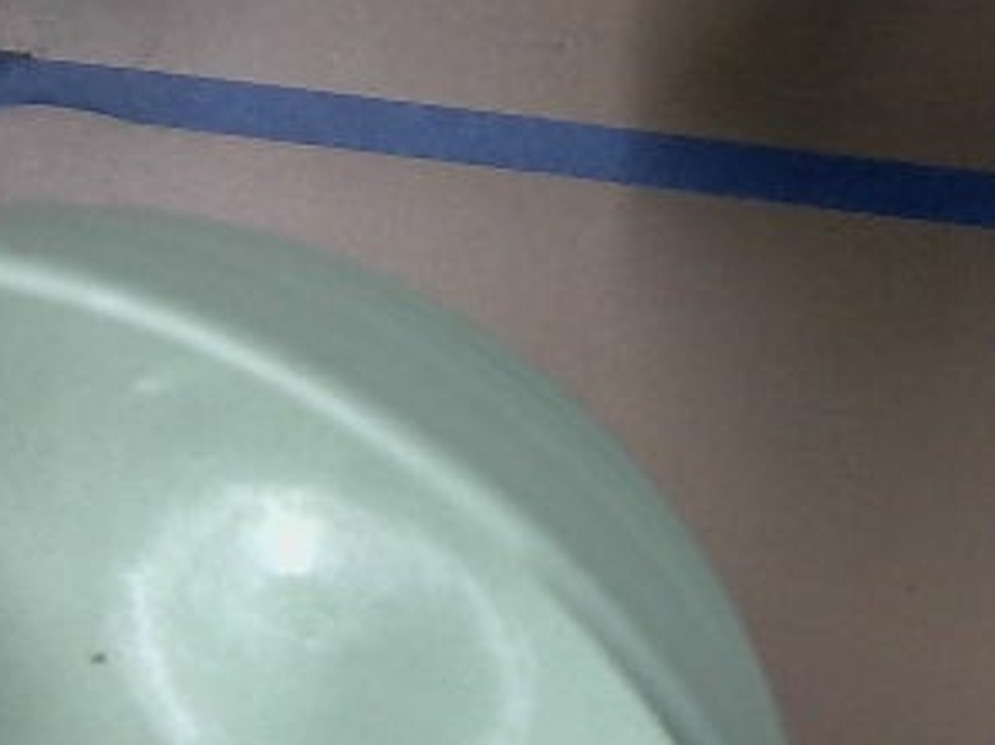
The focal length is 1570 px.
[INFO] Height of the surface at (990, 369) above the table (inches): 0.0
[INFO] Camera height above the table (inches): 10.2
